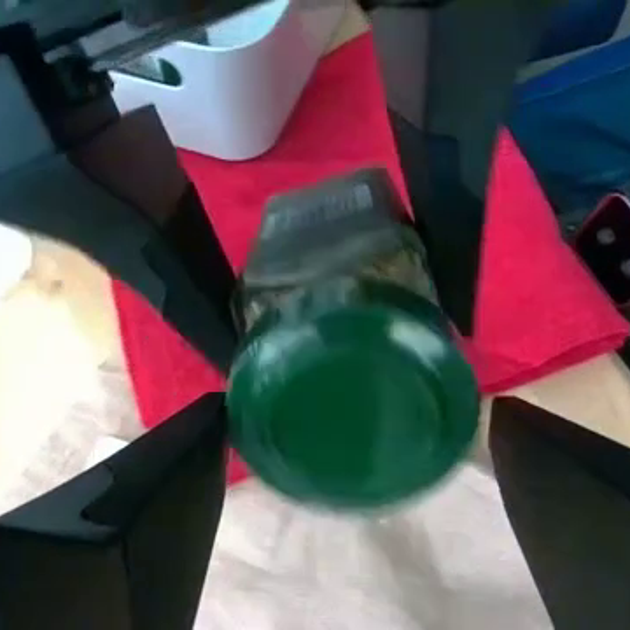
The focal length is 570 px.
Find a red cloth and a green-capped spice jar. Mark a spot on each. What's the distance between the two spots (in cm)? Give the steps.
Red cloth: pixel (552, 324), depth ≈ 25.2 cm
Green-capped spice jar: pixel (352, 399), depth ≈ 9.5 cm
Difference in the image plane ≈ 10.6 cm
Depth difference = 25.2 - 9.5 = 15.7 cm
Straight-line distance = √(difference in the image plane² + depth difference²) = √(10.6² + 15.7²) = 18.9 cm
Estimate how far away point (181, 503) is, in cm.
7.6
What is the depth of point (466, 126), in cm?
9.7
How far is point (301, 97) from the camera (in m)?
0.336
